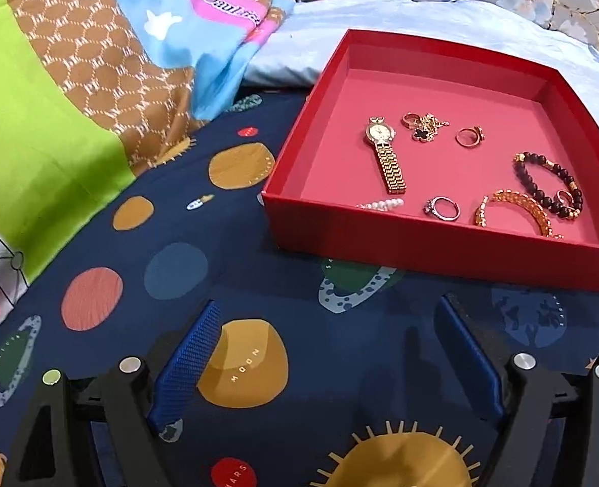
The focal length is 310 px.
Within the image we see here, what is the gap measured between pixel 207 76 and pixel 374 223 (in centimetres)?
28.2

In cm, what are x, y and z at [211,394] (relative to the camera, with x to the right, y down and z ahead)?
(-4.0, 6.9, 12.6)

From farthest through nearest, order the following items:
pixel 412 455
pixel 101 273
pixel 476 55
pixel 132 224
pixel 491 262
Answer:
pixel 476 55 > pixel 132 224 > pixel 101 273 > pixel 491 262 > pixel 412 455

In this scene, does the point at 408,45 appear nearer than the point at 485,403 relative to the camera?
No

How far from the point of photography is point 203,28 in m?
0.332

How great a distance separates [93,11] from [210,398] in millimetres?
387

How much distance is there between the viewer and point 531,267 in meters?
0.129

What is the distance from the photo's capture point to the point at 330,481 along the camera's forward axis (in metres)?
0.097

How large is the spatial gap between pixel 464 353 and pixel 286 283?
101 millimetres

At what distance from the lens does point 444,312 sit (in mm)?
102

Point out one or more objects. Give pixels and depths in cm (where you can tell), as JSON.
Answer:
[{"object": "dark bead bracelet", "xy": [548, 183]}, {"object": "gold chain bracelet", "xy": [522, 209]}, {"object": "gold watch", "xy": [386, 155], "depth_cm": 21.2}, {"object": "shallow red box", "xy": [452, 262], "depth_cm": 14.3}, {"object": "gold ring", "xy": [470, 136]}, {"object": "clover necklace", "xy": [424, 125]}]

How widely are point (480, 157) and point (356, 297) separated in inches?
6.12

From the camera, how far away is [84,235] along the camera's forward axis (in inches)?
7.91

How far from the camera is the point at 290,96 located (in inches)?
13.23

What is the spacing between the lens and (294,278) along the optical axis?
166 mm

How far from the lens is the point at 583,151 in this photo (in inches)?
6.93

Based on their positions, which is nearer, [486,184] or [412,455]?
[412,455]

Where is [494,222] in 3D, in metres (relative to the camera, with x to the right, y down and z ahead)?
(0.126, -0.011, 0.174)
